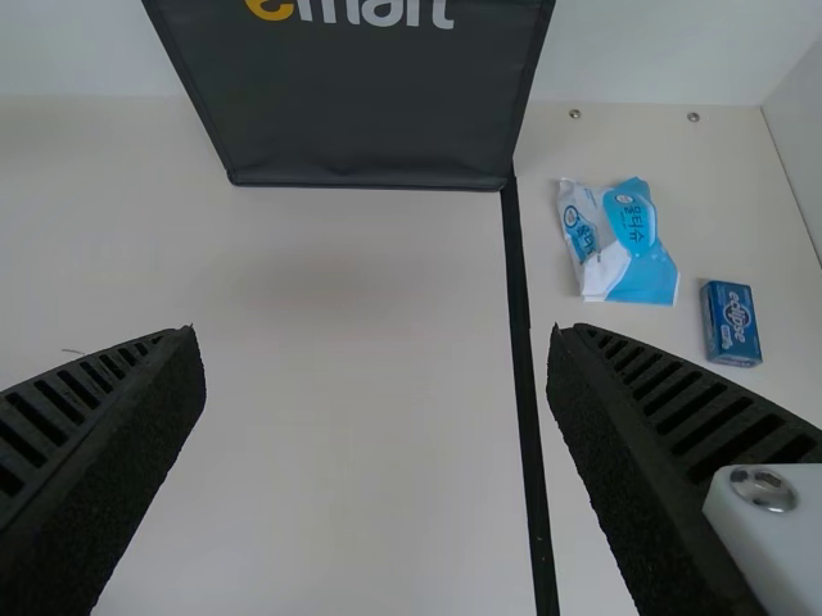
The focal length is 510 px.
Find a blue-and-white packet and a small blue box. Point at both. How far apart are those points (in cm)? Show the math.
Blue-and-white packet: pixel (618, 245), depth ≈ 44.1 cm
Small blue box: pixel (730, 324), depth ≈ 45.5 cm
Difference in the image plane ≈ 12.9 cm
Depth difference = 45.5 − 44.1 = 1.4 cm
Distance = √(difference in the image plane² + depth difference²) = √(12.9² + 1.4²) = 13.0 cm
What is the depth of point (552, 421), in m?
0.433
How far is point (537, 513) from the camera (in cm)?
40.1
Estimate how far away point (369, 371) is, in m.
0.448
